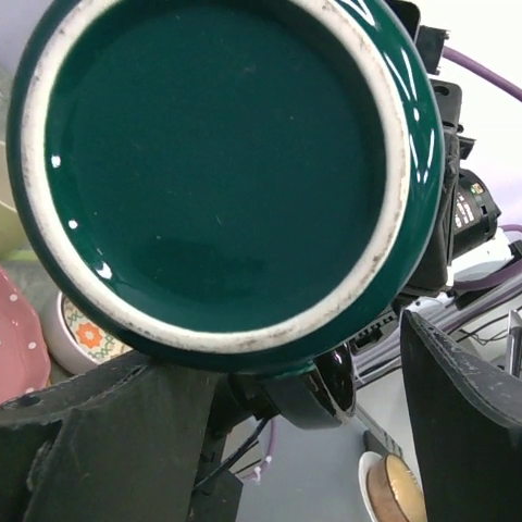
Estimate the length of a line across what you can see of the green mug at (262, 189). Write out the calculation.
Physical span ≈ 7.7 cm
Endpoints: (13, 189), (439, 189)
Span in the image = 439 − 13 = 426 px
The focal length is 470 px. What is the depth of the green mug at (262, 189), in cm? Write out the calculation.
Distance from the camera = focal length × physical span / span in the image = 470 × 7.7 / 426 = 8.5 cm
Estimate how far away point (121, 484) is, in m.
0.075
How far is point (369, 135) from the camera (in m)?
0.083
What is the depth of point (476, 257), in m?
0.463
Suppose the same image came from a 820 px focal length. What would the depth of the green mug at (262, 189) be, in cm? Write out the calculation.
Distance from the camera = focal length × physical span / span in the image = 820 × 7.7 / 426 = 14.8 cm
